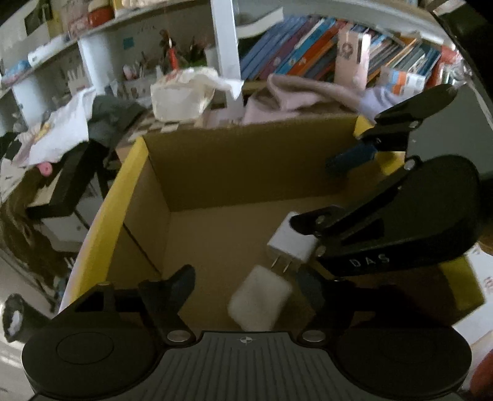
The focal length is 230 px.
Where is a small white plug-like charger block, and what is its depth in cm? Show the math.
Position in the image: (290, 248)
Edges: (275, 232), (310, 257)
Size in pixels = sqrt((310 - 275)^2 + (257 - 232)^2) = 43 px
Actual size: about 4.3 cm
Depth = focal length * actual size / size in pixels = 230 * 4.3 / 43 = 23.0 cm
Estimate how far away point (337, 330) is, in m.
0.061
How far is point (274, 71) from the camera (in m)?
0.524
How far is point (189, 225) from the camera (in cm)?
28.0
